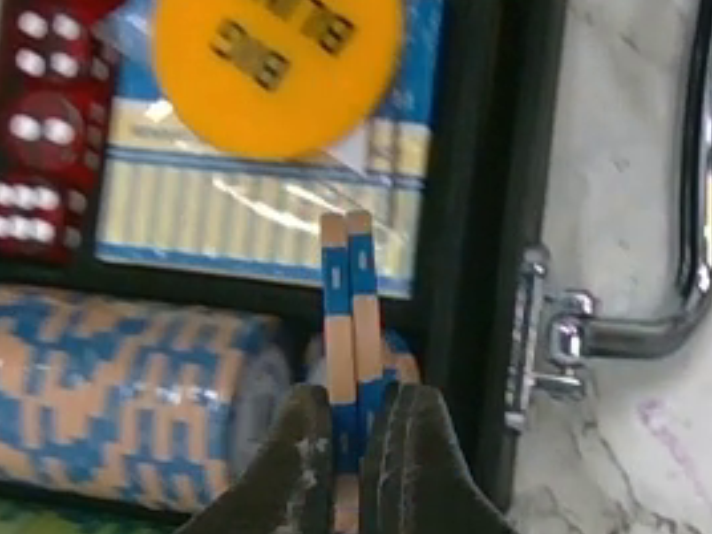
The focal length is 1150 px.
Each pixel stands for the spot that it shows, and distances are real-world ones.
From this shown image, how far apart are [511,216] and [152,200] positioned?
7.3 cm

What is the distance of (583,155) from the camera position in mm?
237

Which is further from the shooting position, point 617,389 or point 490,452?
point 617,389

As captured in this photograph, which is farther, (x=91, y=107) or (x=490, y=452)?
(x=91, y=107)

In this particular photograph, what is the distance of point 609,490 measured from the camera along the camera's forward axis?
23.2cm

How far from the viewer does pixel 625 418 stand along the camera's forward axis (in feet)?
0.760

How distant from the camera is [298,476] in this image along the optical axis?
0.361ft

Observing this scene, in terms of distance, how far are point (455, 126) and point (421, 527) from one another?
13.2 centimetres

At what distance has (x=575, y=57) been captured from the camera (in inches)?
9.40

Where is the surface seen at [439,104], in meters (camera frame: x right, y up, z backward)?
(0.016, 0.031, -0.217)

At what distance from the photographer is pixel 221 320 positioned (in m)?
0.218

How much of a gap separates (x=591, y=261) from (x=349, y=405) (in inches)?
4.38

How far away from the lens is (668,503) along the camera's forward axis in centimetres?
22.8

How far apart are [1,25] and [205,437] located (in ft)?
0.337

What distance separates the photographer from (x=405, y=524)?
96 mm

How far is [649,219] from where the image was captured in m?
0.232

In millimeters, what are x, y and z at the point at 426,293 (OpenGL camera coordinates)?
(14, -5, -215)

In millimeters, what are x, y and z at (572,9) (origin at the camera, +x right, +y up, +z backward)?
(46, 54, -239)

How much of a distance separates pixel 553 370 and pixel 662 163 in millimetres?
55

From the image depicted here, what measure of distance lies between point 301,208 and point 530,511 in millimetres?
78

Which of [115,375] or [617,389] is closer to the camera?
[115,375]
